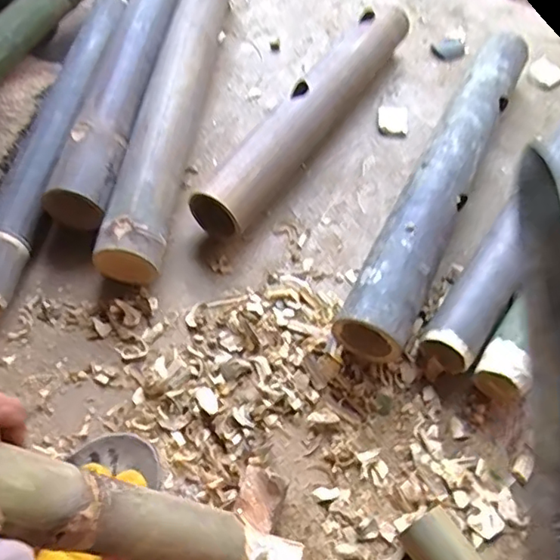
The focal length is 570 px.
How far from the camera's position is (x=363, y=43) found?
2.634 feet

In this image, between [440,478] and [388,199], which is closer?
[440,478]

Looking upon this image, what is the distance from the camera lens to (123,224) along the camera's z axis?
637mm

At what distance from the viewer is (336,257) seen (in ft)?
2.383

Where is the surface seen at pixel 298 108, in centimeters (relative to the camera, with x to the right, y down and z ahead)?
(2.5, -22.6, 73.8)

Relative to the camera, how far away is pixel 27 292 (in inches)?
26.76

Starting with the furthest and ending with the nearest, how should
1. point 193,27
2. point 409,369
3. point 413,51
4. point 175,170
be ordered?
point 413,51 > point 193,27 > point 175,170 > point 409,369

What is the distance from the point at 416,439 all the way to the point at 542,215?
0.384 meters

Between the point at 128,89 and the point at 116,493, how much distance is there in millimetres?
548

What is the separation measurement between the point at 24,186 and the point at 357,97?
0.470 m

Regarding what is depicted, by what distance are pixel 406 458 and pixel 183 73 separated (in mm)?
563

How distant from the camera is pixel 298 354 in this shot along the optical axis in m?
0.649

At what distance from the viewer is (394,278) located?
61.1 centimetres

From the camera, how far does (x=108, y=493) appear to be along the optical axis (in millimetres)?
378

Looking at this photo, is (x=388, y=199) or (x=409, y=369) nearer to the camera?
(x=409, y=369)

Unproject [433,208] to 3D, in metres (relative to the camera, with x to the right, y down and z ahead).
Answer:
(0.180, -0.084, 0.666)

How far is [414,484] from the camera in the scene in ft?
1.947

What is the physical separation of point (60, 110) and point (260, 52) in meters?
0.326

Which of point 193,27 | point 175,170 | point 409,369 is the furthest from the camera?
point 193,27

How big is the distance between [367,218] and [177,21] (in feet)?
1.302

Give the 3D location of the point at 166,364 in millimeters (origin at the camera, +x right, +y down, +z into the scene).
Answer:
(-128, 95, 638)

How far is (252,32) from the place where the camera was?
0.897m

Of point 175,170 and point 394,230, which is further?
point 175,170
